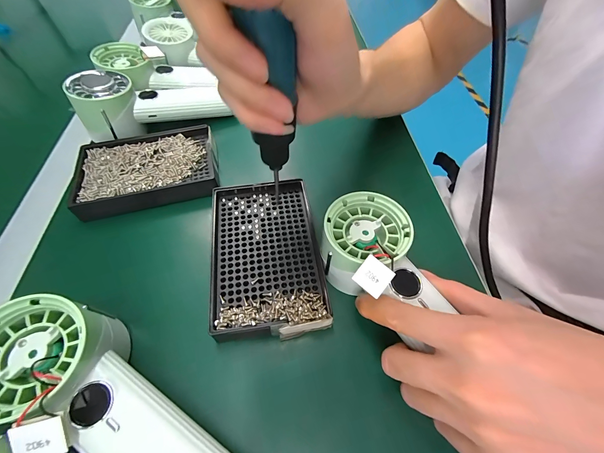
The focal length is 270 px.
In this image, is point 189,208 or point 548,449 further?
point 189,208

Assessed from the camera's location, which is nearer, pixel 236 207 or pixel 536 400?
pixel 536 400

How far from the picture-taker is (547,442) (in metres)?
0.114

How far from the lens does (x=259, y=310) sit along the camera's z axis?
20.6cm

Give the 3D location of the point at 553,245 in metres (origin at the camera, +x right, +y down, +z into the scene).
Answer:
(0.224, 0.017, 0.242)

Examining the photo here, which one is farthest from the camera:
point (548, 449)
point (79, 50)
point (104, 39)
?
point (104, 39)

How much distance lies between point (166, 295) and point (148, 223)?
0.082m

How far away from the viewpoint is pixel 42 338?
15.9cm

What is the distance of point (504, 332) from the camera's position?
12.8cm

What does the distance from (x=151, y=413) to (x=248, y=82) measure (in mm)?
189

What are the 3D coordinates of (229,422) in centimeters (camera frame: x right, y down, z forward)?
(-5.1, 13.8, 19.0)

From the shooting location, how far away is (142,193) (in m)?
0.261

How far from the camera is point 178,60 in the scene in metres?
0.378

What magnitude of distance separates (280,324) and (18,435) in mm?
139

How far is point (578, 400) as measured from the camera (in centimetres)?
11.2

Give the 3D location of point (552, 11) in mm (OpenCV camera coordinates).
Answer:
(182, -156, 196)

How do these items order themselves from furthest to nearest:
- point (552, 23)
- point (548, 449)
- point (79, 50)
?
1. point (79, 50)
2. point (552, 23)
3. point (548, 449)

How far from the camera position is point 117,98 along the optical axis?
28.9 centimetres

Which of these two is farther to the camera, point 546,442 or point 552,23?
point 552,23

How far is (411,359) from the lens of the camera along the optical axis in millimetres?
155

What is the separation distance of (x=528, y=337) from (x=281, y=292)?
15.1 centimetres

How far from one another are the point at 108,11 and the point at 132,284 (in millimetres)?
1702

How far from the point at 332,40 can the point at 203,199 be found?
207mm
